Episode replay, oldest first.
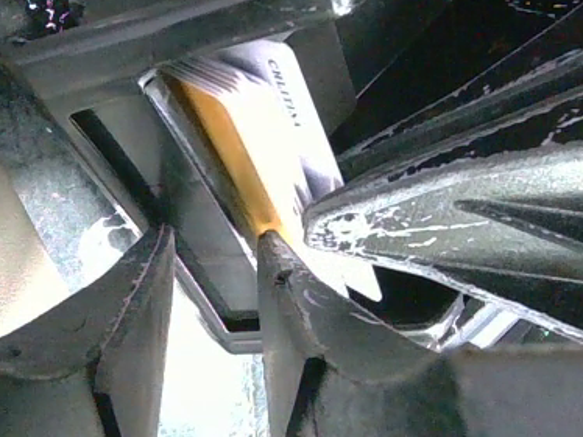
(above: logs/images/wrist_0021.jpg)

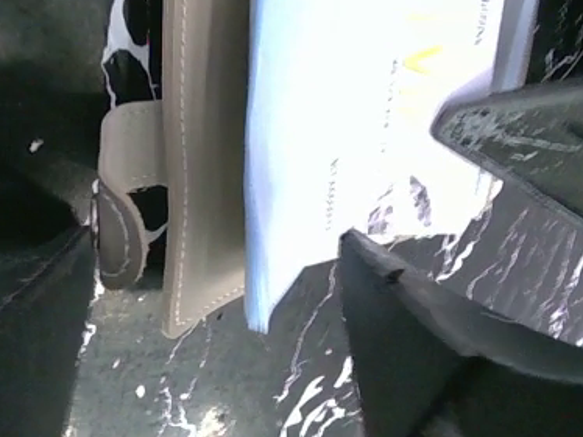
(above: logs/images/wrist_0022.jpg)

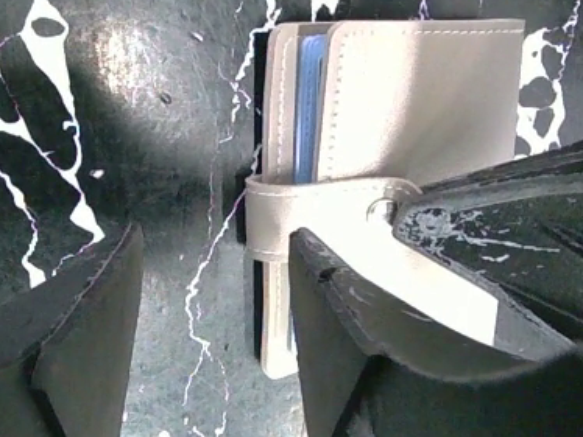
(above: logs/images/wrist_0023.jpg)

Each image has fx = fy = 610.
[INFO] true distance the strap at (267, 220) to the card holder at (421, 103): 5.3 cm.
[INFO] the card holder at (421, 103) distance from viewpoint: 17.0 cm.
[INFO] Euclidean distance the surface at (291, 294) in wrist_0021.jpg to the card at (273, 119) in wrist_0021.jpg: 3.7 cm.
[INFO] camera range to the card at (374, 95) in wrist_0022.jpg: 18.0 cm.
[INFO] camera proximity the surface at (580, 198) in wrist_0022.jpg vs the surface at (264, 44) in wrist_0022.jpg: The surface at (264, 44) in wrist_0022.jpg.
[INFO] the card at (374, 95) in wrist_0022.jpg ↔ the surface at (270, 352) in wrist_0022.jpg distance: 9.4 cm.
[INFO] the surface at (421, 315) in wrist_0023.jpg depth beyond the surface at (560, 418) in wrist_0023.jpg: 5.6 cm.
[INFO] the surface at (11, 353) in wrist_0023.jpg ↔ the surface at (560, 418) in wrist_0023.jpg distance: 5.8 cm.
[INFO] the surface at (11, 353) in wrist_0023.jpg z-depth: 7.0 cm.
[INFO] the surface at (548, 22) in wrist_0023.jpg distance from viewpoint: 20.3 cm.
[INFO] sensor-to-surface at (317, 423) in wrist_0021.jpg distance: 6.3 cm.
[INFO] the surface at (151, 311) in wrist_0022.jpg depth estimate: 17.2 cm.
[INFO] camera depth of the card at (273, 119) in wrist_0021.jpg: 12.0 cm.
